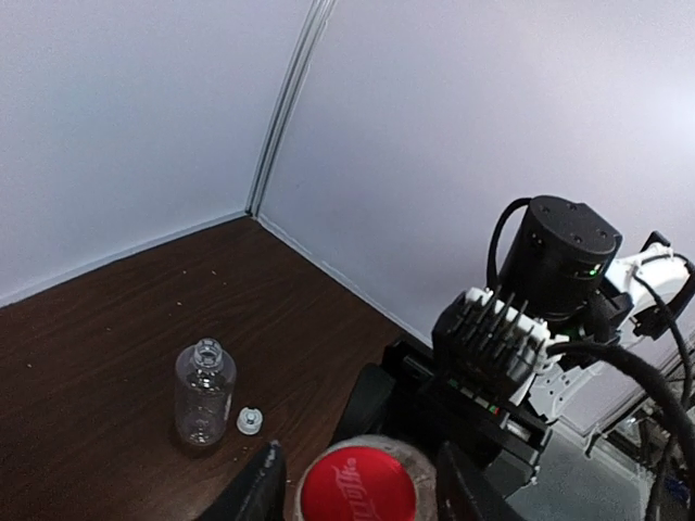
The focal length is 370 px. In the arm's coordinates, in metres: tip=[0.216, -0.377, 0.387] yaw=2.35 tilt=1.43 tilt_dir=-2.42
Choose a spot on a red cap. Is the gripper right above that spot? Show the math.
Red cap: pixel (361, 483)
Going straight down, the gripper lands at: (361, 460)
Offset right in the picture ≈ -0.004 m
Offset up in the picture ≈ -0.011 m
Picture right, in the arm's axes = (cos(yaw), sin(yaw)) = (cos(2.35), sin(2.35)) = (-0.703, 0.711)
Picture up, in the arm's axes = (-sin(yaw), cos(yaw)) = (-0.711, -0.703)
Move = offset right × picture right + offset up × picture up = -0.004 × (-0.703, 0.711) + (-0.011) × (-0.711, -0.703) = (0.011, 0.005) m
New position = tip + move = (0.216, -0.377) + (0.011, 0.005) = (0.227, -0.372) m
Length of the move = √(0.011² + 0.005²) = 0.012 m
Lined up (within 0.02 m)? 0.012 < 0.02, so yes
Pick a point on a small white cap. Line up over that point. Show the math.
Small white cap: pixel (250, 420)
Going straight down, the gripper lands at: (361, 460)
Offset right in the picture ≈ -0.028 m
Offset up in the picture ≈ 0.218 m
Picture right, in the arm's axes = (cos(yaw), sin(yaw)) = (cos(2.35), sin(2.35)) = (-0.703, 0.711)
Picture up, in the arm's axes = (-sin(yaw), cos(yaw)) = (-0.711, -0.703)
Move = offset right × picture right + offset up × picture up = -0.028 × (-0.703, 0.711) + 0.218 × (-0.711, -0.703) = (-0.135, -0.173) m
New position = tip + move = (0.216, -0.377) + (-0.135, -0.173) = (0.081, -0.550) m
Length of the move = √((-0.135)² + (-0.173)²) = 0.219 m
Lined up before the move (within 0.02 m)? 0.219 ≥ 0.02, so no
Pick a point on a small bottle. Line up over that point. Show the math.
Small bottle: pixel (206, 369)
Going straight down, the gripper lands at: (361, 460)
Offset right in the picture ≈ -0.086 m
Offset up in the picture ≈ 0.182 m
Picture right, in the arm's axes = (cos(yaw), sin(yaw)) = (cos(2.35), sin(2.35)) = (-0.703, 0.711)
Picture up, in the arm's axes = (-sin(yaw), cos(yaw)) = (-0.711, -0.703)
Move = offset right × picture right + offset up × picture up = -0.086 × (-0.703, 0.711) + 0.182 × (-0.711, -0.703) = (-0.069, -0.189) m
New position = tip + move = (0.216, -0.377) + (-0.069, -0.189) = (0.147, -0.566) m
Length of the move = √((-0.069)² + (-0.189)²) = 0.201 m
Lined up before the move (within 0.02 m)? 0.201 ≥ 0.02, so no
